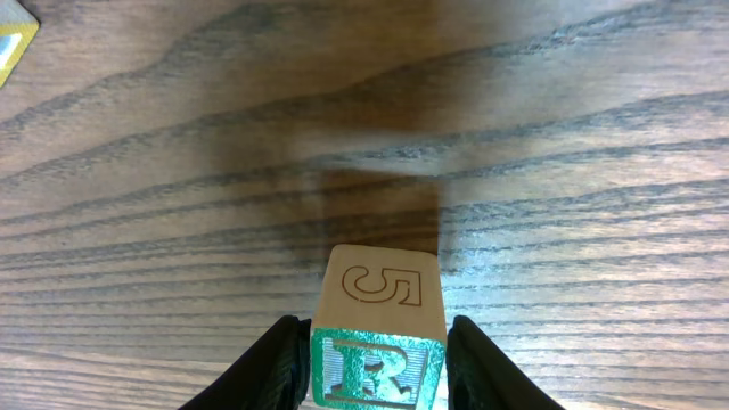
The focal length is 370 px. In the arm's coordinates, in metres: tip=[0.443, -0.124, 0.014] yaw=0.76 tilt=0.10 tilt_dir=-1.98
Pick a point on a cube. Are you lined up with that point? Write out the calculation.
Cube: pixel (378, 326)
Where the gripper would land: (362, 337)
Offset right in the image ≈ 0.004 m
Offset up in the image ≈ 0.013 m
Image right, in the arm's axes = (cos(yaw), sin(yaw)) = (cos(0.76), sin(0.76)) = (0.725, 0.689)
Image up, in the arm's axes = (-sin(yaw), cos(yaw)) = (-0.689, 0.725)
Move = offset right · image right + offset up · image up = 0.004 · (0.725, 0.689) + 0.013 · (-0.689, 0.725) = (-0.006, 0.012) m
New position = tip + move = (0.443, -0.124) + (-0.006, 0.012) = (0.437, -0.112) m
Length of the move = √((-0.006)² + 0.012²) = 0.013 m
Lined up (within 0.02 m)? 0.013 < 0.02, so yes
